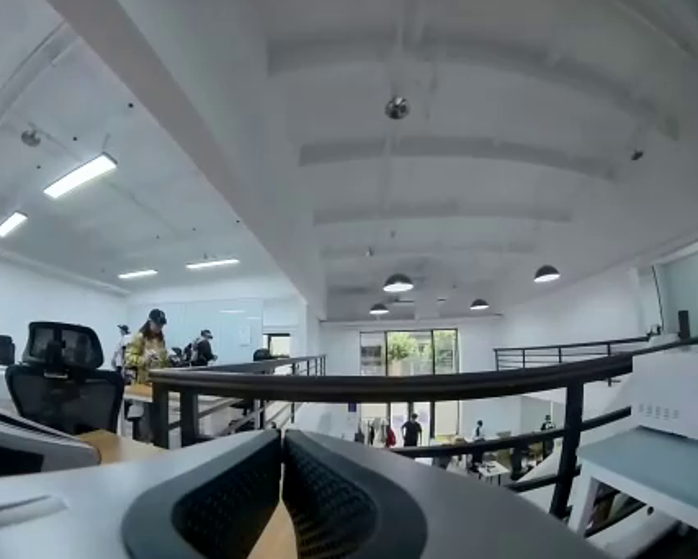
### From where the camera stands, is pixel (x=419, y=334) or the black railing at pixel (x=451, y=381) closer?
The black railing at pixel (x=451, y=381).

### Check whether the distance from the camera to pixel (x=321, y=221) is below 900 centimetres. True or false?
True.

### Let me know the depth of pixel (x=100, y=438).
48.2 centimetres.

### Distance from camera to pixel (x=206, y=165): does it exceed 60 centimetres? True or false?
True.

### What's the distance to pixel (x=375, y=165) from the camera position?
378.2 centimetres.

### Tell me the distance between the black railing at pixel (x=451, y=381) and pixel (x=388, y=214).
449.7 centimetres.

